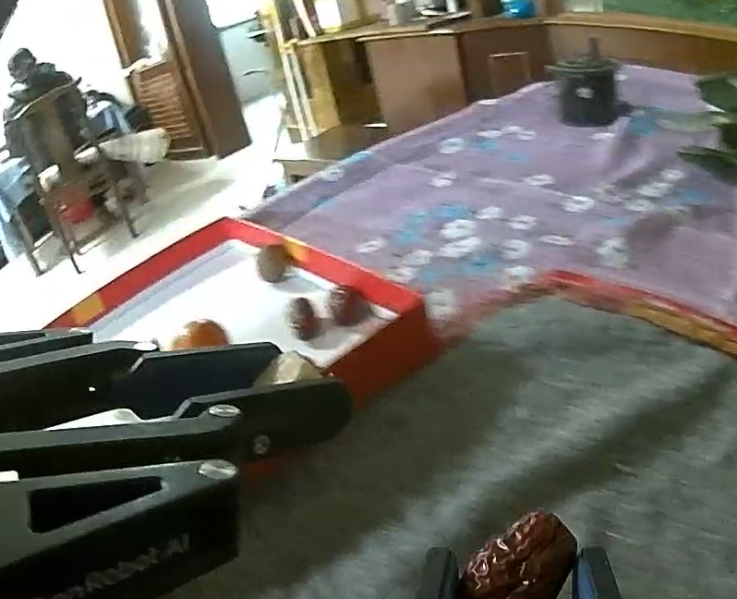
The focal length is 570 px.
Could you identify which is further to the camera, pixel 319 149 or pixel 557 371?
pixel 319 149

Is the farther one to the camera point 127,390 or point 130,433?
point 127,390

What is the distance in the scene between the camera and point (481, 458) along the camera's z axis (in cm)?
21.3

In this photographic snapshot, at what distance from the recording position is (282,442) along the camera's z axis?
144 millimetres

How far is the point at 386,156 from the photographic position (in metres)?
0.53

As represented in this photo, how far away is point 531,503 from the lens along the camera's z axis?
19.0cm

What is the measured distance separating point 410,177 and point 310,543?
350 mm

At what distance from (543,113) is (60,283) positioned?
3.02 m

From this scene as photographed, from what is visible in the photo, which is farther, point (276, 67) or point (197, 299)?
point (276, 67)

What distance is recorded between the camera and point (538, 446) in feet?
0.68

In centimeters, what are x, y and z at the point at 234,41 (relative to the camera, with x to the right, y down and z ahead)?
(-115.6, -207.8, 416.4)

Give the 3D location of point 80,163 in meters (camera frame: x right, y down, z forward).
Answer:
(-1.586, -0.800, 2.776)

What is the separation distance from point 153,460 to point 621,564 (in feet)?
0.49

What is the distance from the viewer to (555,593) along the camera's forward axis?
101 mm

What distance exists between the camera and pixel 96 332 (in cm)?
40.6

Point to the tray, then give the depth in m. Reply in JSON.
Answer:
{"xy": [390, 331], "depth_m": 0.256}

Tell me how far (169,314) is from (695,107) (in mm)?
535

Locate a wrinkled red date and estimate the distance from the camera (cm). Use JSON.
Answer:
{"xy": [516, 585], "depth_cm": 10.0}

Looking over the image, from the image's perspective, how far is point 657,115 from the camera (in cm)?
50.4
